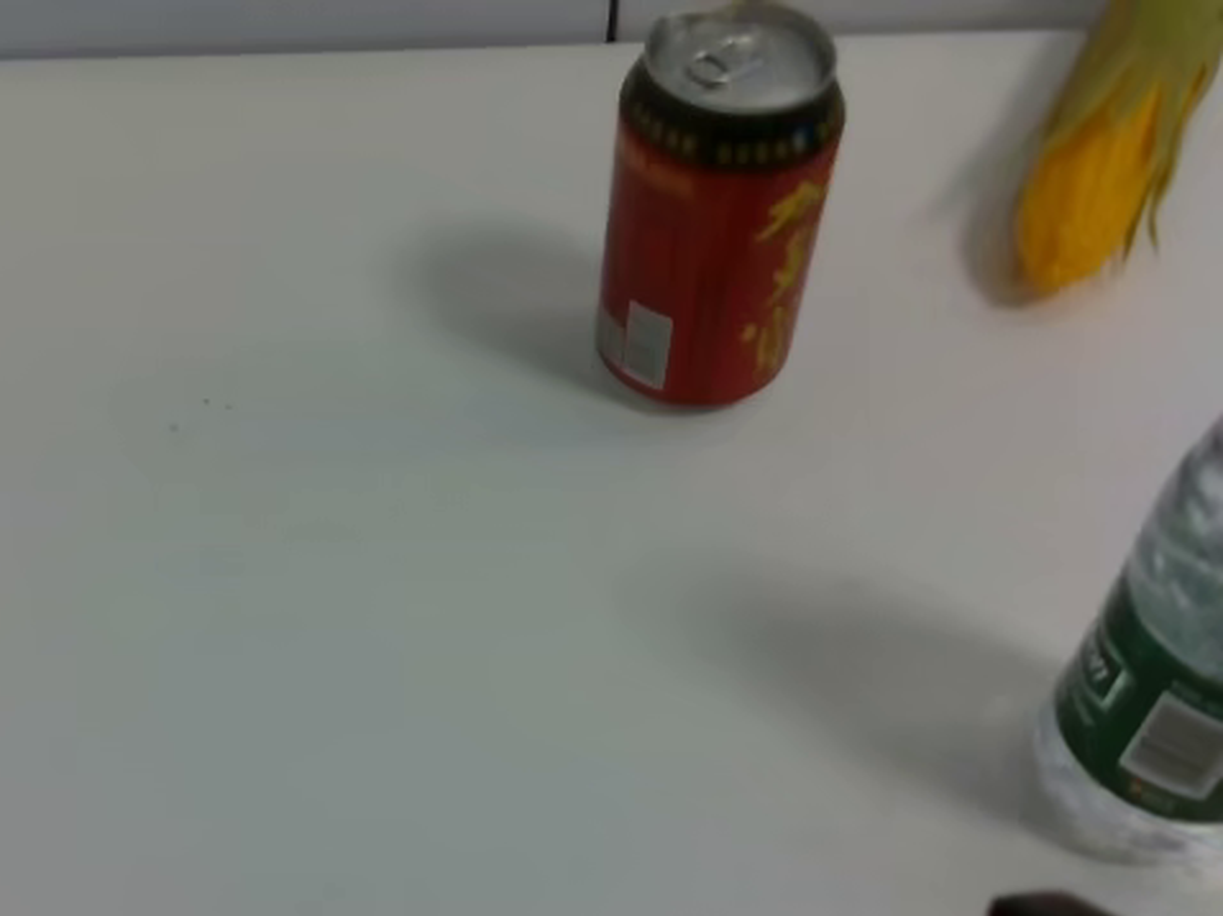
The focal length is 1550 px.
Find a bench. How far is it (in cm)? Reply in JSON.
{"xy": [152, 643], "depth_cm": 44.0}
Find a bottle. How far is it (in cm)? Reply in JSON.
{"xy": [1152, 704], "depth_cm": 34.9}
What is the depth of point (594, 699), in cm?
42.9
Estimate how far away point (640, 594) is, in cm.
45.3
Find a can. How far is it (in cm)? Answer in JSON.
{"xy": [717, 208], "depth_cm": 43.3}
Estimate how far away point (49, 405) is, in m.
0.50
